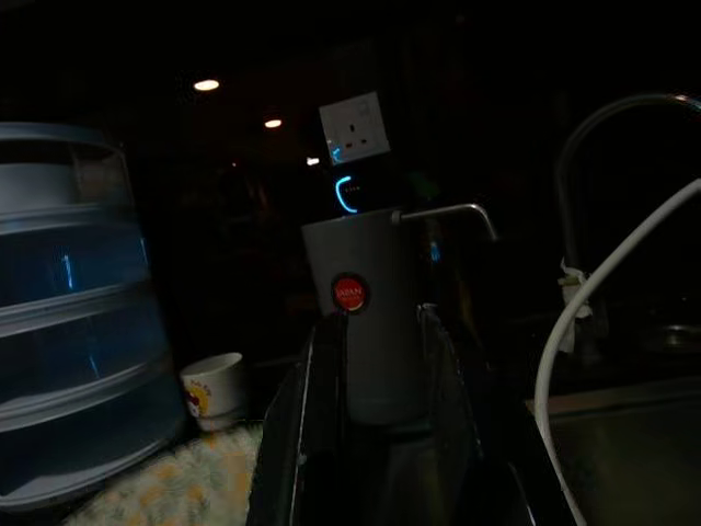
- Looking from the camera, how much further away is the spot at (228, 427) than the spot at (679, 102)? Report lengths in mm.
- around 149 millimetres
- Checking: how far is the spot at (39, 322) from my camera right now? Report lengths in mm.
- around 478 millimetres
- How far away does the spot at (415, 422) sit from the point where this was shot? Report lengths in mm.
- around 493 millimetres
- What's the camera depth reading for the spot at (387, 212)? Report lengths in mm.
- around 482 millimetres
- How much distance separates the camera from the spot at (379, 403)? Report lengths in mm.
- around 489 millimetres
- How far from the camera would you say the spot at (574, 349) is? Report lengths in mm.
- around 513 millimetres
